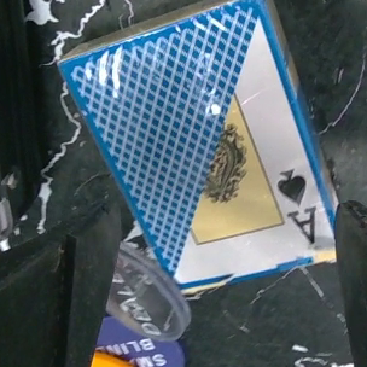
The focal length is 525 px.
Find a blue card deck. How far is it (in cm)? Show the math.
Position in the image: (204, 137)
Endpoints: (118, 183), (307, 118)
Span in the image = √((307 − 118)² + (183 − 118)²) = 200 px
Real span ≈ 6.5 cm
Depth = focal length × real span / span in the image = 525 × 6.5 / 200 = 17.1 cm
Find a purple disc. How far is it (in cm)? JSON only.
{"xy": [143, 353], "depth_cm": 22.8}
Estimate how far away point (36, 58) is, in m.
0.18
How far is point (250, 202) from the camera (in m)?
0.17
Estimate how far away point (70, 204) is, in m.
0.20
